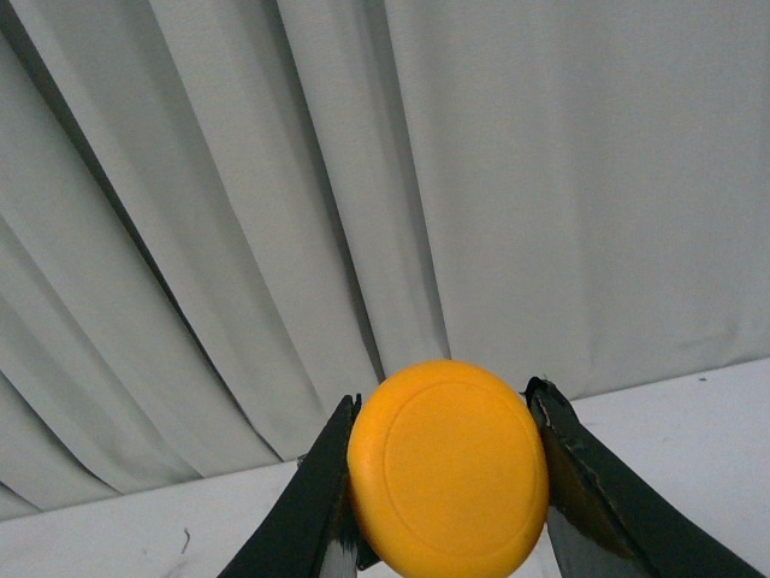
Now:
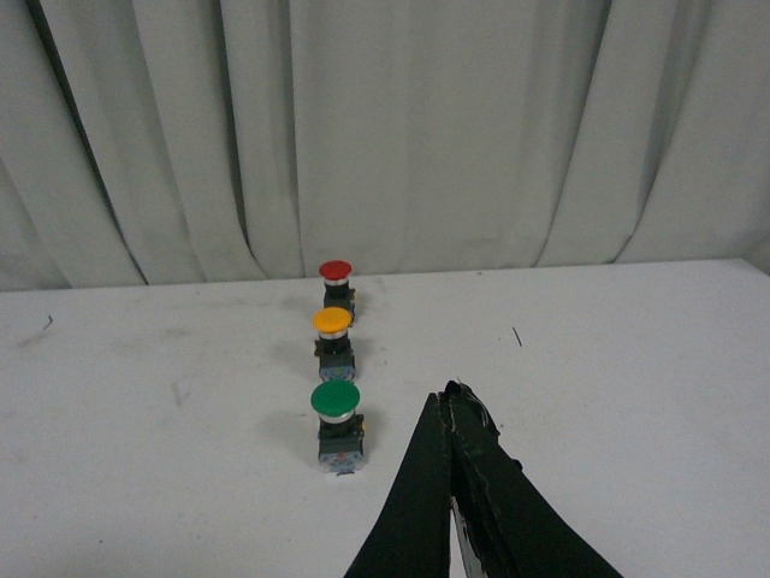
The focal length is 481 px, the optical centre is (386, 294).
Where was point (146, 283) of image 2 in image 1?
[281, 461]
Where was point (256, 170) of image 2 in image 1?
[392, 319]
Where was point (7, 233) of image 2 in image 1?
[129, 436]
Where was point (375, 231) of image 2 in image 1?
[552, 355]
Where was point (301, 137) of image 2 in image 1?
[443, 270]
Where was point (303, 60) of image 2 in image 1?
[433, 178]
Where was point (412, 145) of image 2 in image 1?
[591, 243]
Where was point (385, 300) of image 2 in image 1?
hidden
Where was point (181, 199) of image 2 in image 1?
[306, 370]
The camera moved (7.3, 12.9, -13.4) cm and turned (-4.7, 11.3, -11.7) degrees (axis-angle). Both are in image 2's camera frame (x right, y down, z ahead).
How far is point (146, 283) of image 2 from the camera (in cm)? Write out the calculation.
In image 1: (281, 461)
Lens distortion: small
Corrected for the turn = (281, 461) rotated by (4.7, -11.3, 11.7) degrees = (150, 393)
Shift in y = 393 - 283 = 110 px
Pixels from centre = 393 - 294 = 99 px
Depth = (focal length * move down - pixels from centre * move ahead) / shift = (481 * 12.9 - 99 * (-13.4)) / 110 = (6204.9 - (-1326.6)) / 110 = 7531.5 / 110 = 68.5 cm
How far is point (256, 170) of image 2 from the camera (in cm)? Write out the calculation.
In image 1: (392, 319)
Lens distortion: small
Corrected for the turn = (392, 319) rotated by (4.7, -11.3, 11.7) degrees = (296, 271)
Shift in y = 271 - 170 = 101 px
Pixels from centre = 271 - 294 = -23 px
Depth = (focal length * move down - pixels from centre * move ahead) / shift = (481 * 12.9 - (-23) * (-13.4)) / 101 = (6204.9 - 308.2) / 101 = 5896.7 / 101 = 58.4 cm
